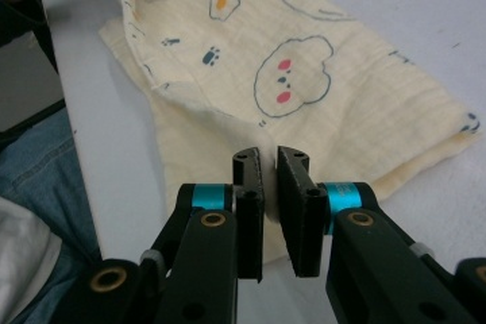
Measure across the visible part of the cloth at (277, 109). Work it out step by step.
Real size ≈ 17.4 cm
Endpoints: (153, 109), (465, 109)
Size in the image = 465 - 153 = 312 px
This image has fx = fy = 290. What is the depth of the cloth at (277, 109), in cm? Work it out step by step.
Depth = focal length * real size / size in the image = 290 * 17.4 / 312 = 16.2 cm
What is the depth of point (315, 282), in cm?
12.0
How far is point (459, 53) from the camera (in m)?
0.158
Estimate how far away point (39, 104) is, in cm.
147.7
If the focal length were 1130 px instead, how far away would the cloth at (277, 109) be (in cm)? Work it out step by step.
Depth = focal length * real size / size in the image = 1130 * 17.4 / 312 = 63.0 cm
